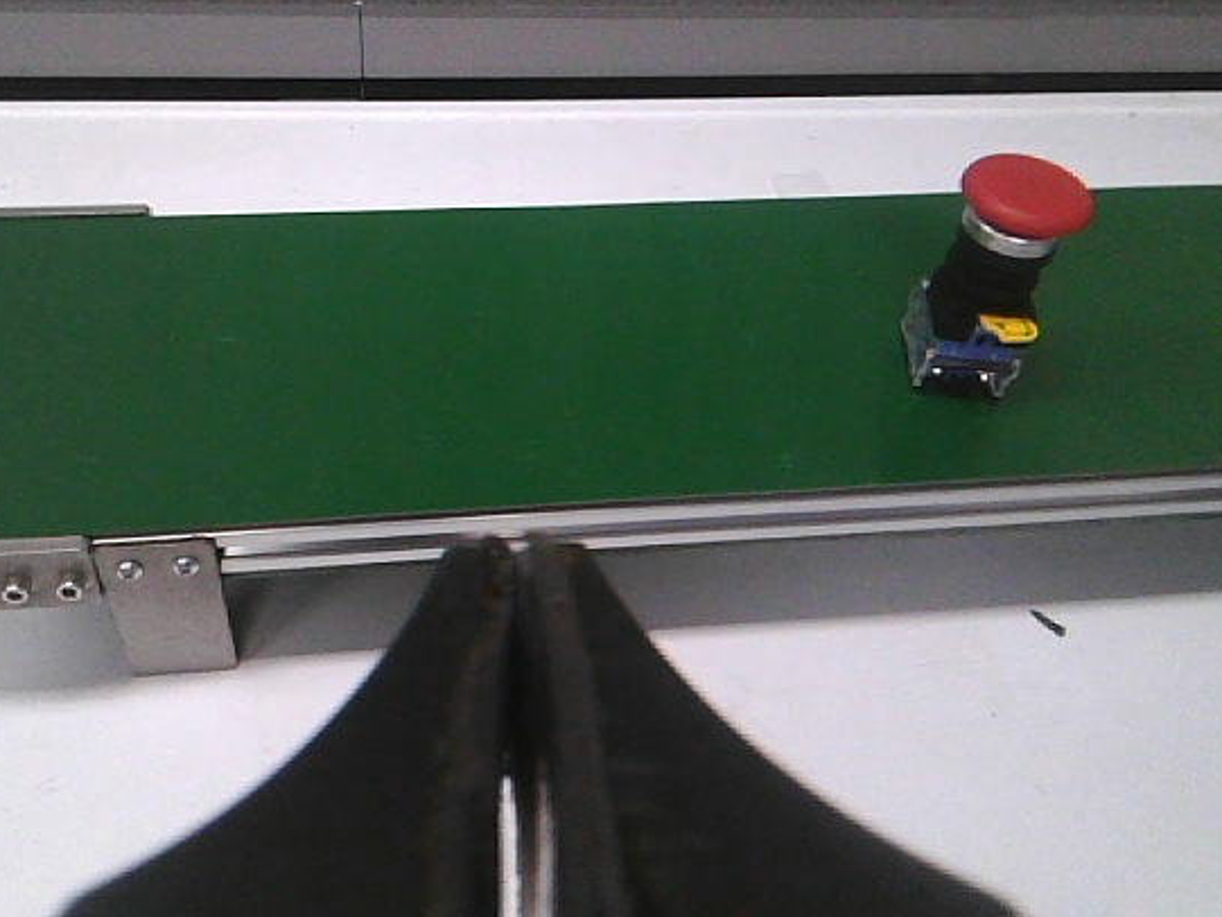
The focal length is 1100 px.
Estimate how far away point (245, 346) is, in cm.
37.1
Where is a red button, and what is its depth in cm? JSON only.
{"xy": [1024, 197], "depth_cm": 34.0}
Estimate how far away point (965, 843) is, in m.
0.335
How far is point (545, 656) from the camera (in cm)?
9.2
